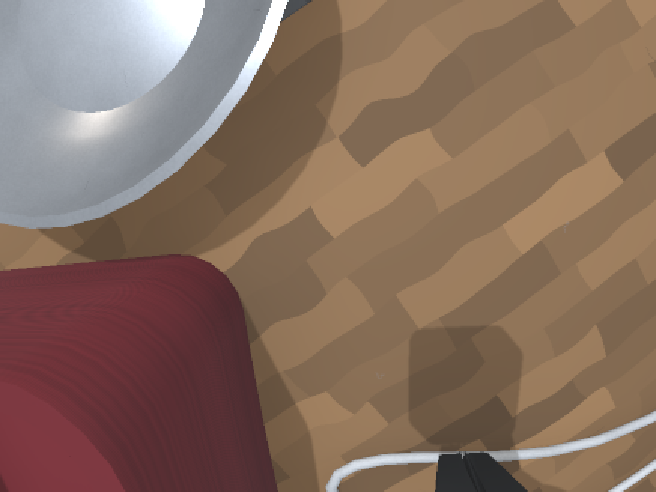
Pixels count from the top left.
Say the depth of the bowl at pixel 74,82. Use a full sentence.
The bowl at pixel 74,82 sits 12.5cm from the camera.

Could you check which is nearer to the camera, the surface at 115,394 or the surface at 429,217? Use a full sentence.
Of the surface at 115,394 and the surface at 429,217, the shallower in depth is the surface at 115,394.

Estimate the camera's range to the surface at 533,440. Use a full sentence.
The depth of the surface at 533,440 is 14.7cm.

Judging from the image, how far is the bowl at pixel 74,82 from the surface at 346,339? Reply in plain English.
Straight-line distance, the bowl at pixel 74,82 to the surface at 346,339: 11.6cm.

How far into the scene is the surface at 324,289, counting from the camera? Use a full sentence.
The scene depth at the surface at 324,289 is 13.9cm.

The surface at 273,367 — depth? Use a full sentence.
The surface at 273,367 is at a depth of 14.5cm.

Tell me the distance from the camera to the surface at 346,339. Use a full sentence.
In camera coordinates, the surface at 346,339 has a depth of 14.2cm.

